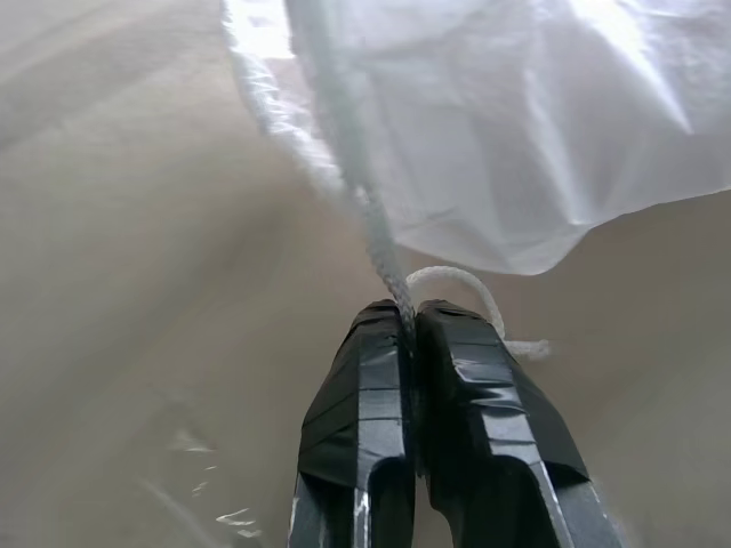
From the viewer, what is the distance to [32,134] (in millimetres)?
171

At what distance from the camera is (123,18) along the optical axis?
0.189m

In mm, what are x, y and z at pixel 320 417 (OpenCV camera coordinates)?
(-5, 20, 64)

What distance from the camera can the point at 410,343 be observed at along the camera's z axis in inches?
3.18

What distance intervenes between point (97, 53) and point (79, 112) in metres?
0.029

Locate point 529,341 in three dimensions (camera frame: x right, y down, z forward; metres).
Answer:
(0.041, 0.016, 0.108)

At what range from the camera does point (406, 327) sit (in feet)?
0.270

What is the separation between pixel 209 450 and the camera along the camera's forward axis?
104mm

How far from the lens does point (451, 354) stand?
0.067m

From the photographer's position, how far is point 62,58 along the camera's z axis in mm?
181

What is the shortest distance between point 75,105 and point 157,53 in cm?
3.9

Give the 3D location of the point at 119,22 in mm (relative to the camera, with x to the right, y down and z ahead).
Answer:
(-100, -107, 188)

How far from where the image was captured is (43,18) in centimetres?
19.6

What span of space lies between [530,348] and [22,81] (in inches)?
8.32

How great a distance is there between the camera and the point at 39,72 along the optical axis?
0.179 metres
